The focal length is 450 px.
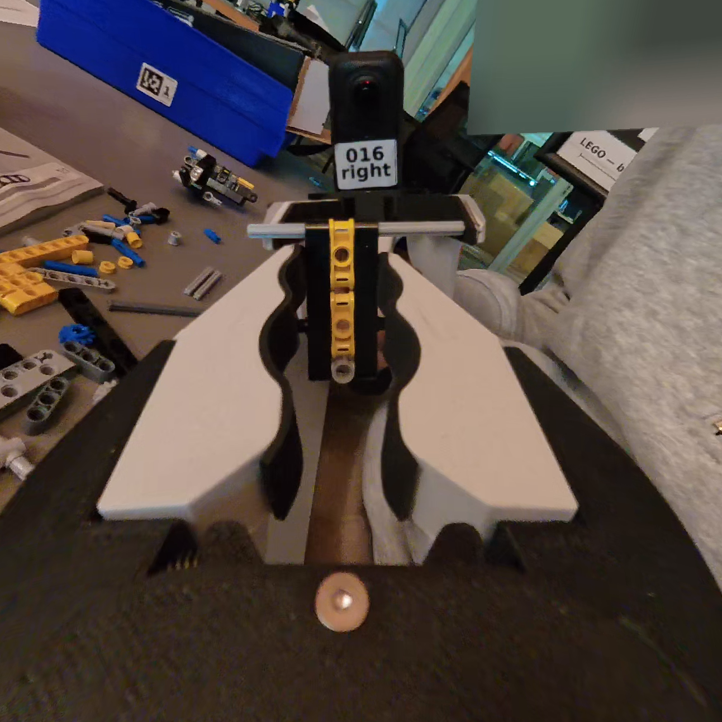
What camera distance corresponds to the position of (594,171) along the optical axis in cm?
70.6

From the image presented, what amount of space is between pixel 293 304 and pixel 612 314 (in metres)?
0.18

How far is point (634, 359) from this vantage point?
197 mm

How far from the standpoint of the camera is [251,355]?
0.09m

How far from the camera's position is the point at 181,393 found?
0.271 ft

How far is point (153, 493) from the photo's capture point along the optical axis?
6.8cm

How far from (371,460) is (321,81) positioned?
0.47 metres

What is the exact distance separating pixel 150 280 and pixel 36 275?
0.205ft

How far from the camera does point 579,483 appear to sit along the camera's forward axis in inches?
2.80

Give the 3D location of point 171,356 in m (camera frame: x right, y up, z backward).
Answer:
(-0.038, 0.002, -0.090)

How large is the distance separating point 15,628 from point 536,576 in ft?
0.20

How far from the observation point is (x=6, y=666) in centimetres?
5.3

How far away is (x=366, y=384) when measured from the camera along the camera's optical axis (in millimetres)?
294

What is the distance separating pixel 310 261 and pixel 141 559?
0.10 m

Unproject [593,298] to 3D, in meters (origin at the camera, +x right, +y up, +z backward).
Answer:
(0.121, 0.035, -0.236)

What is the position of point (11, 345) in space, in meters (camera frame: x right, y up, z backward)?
(-0.145, 0.008, -0.184)

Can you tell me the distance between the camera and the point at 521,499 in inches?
2.72
